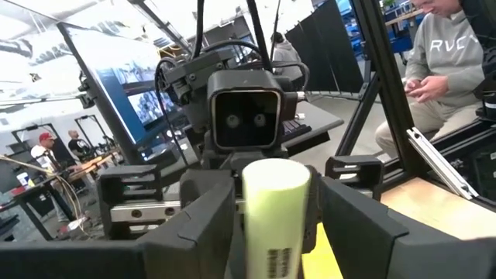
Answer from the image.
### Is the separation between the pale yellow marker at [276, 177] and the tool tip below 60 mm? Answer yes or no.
Yes

